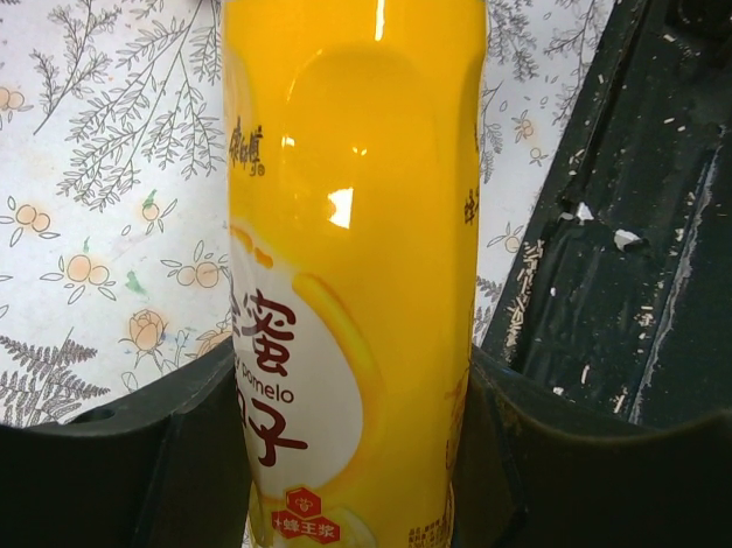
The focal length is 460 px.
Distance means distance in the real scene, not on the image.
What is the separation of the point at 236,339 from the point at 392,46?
0.060 m

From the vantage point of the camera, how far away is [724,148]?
0.261 m

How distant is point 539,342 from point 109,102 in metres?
0.253

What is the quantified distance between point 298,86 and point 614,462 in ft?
0.201

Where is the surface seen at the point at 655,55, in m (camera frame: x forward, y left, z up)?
(0.266, -0.167, 0.127)

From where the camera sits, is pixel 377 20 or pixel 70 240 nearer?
pixel 377 20

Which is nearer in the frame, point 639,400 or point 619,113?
point 639,400

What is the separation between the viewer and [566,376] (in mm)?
241

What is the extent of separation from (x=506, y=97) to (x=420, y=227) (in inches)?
8.20

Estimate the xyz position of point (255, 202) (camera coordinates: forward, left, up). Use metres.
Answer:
(0.072, 0.018, 0.011)

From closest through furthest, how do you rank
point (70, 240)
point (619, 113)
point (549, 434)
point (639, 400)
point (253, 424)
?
point (549, 434)
point (253, 424)
point (70, 240)
point (639, 400)
point (619, 113)

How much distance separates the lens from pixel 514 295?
0.250 m

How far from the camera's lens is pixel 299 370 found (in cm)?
7.9

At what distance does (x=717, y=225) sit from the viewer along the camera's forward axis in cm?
25.4

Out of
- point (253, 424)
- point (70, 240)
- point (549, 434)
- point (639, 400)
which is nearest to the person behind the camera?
point (549, 434)

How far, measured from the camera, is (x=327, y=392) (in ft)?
0.261

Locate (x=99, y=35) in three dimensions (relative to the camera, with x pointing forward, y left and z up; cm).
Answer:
(22.9, 13.6, 12.2)

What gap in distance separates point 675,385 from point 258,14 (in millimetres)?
269

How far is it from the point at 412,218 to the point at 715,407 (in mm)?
260

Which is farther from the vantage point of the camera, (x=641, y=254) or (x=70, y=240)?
(x=641, y=254)

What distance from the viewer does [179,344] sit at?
21.8cm

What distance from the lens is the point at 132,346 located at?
0.215 meters

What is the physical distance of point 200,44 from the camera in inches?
9.21
